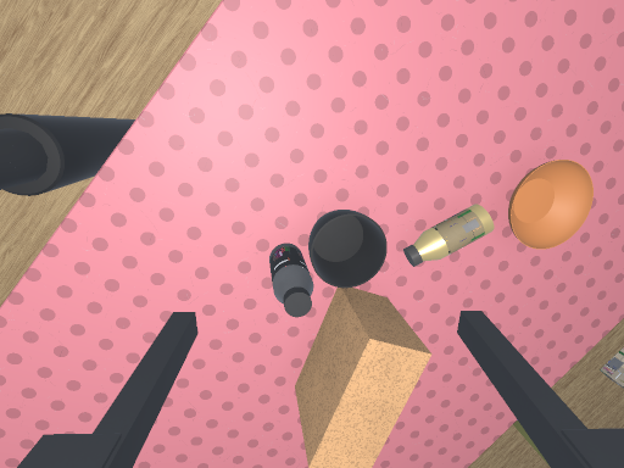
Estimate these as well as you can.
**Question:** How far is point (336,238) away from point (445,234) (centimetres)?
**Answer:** 15 centimeters

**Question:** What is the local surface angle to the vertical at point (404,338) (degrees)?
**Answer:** 0 degrees

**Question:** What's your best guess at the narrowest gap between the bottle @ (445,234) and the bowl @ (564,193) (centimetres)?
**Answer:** 3 centimeters

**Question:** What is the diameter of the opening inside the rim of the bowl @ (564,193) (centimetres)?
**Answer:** 13 centimeters

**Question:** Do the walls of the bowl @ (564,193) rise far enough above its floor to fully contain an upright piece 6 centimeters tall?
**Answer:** No

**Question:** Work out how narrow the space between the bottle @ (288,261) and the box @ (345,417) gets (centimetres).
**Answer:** 7 centimeters

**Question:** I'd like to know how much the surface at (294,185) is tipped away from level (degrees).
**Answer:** 0 degrees

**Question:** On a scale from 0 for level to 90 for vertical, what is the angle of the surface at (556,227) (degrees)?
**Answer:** 44 degrees

